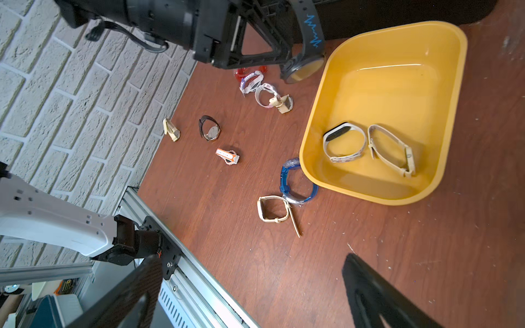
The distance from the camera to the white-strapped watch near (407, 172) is 25.2 centimetres.
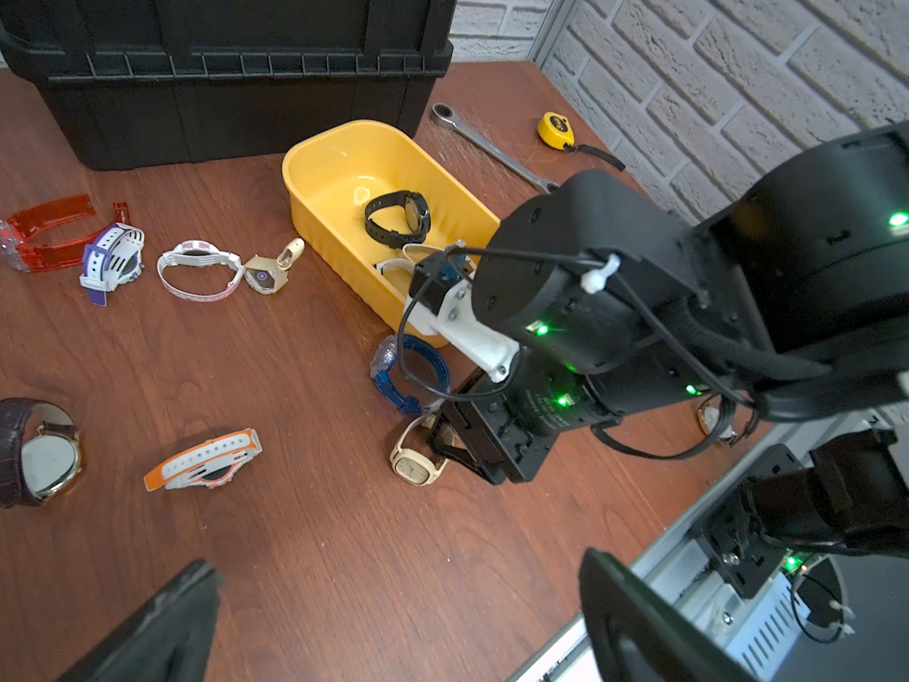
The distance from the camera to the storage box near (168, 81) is 33.8 centimetres.
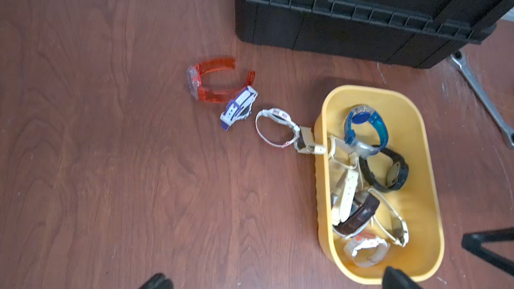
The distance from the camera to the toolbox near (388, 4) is 31.1 centimetres.
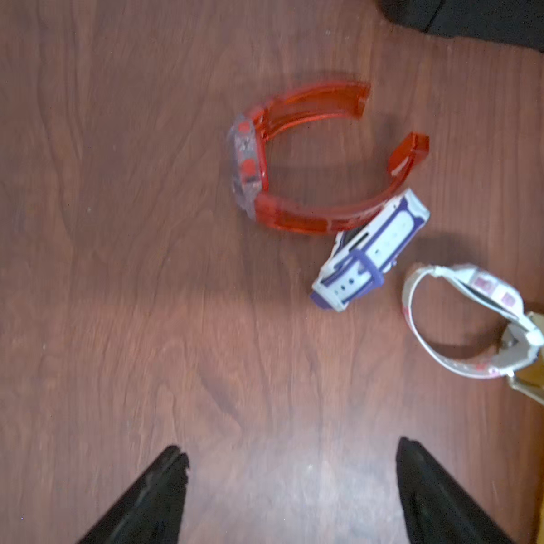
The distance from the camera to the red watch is 16.9 centimetres.
